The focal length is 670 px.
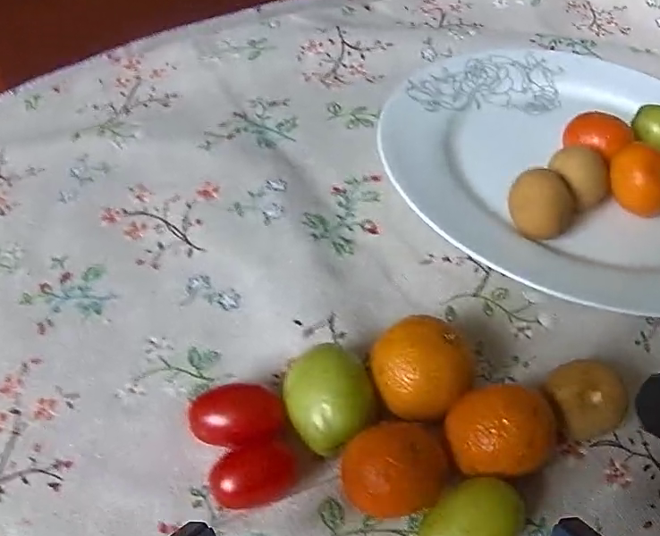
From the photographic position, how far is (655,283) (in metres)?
0.24

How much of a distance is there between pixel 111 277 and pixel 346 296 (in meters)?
0.10

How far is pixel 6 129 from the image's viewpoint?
0.34 m

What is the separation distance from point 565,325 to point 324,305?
0.09m

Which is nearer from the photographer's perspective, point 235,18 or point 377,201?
point 377,201

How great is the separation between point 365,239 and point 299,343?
0.200ft

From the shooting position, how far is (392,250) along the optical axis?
0.884 ft

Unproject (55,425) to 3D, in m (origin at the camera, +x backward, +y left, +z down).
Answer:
(-0.214, 0.097, 0.052)

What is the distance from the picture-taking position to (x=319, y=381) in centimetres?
19.7

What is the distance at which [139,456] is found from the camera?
0.673 ft

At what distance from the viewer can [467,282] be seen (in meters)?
0.25

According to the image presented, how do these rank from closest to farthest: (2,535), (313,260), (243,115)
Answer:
(2,535) < (313,260) < (243,115)

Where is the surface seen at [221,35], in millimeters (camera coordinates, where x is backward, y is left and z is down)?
(-385, 67, -142)

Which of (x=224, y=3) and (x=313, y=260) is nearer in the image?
(x=313, y=260)

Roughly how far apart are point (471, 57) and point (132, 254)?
8.27 inches

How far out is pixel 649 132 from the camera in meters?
0.30

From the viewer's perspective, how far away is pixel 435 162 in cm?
29.0

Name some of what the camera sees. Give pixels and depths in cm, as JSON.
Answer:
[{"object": "brown fruit", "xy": [586, 398], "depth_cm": 18.8}, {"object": "white plate", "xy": [602, 273], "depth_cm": 24.3}]
